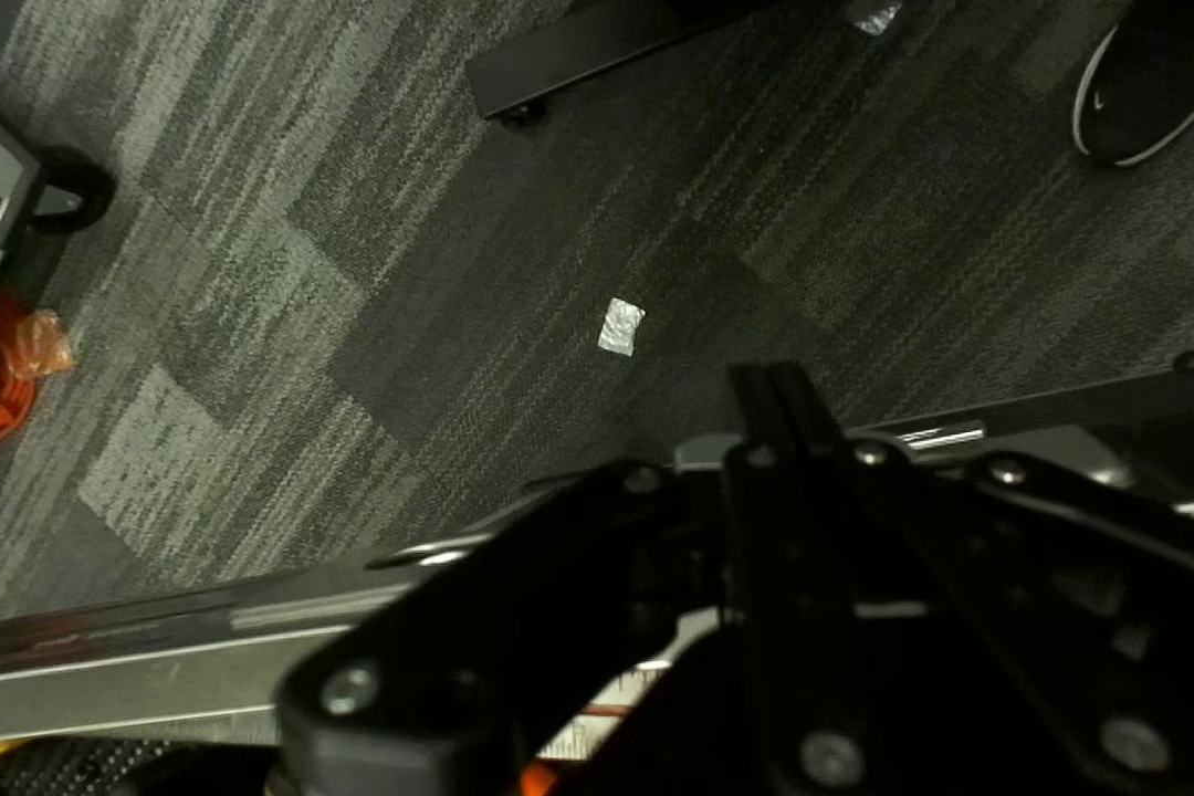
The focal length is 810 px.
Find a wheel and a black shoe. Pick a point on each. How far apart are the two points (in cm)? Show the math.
Wheel: at (72, 175), depth ≈ 120.9 cm
Black shoe: at (1163, 59), depth ≈ 85.9 cm
Gap in the image plane ≈ 140.5 cm
Depth gap = 120.9 − 85.9 = 35.0 cm
Straight-line distance = √(gap in the image plane² + depth gap²) = √(140.5² + 35.0²) = 144.8 cm
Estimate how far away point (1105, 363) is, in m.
0.910
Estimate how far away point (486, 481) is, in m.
1.148
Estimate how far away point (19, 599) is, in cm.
143.5
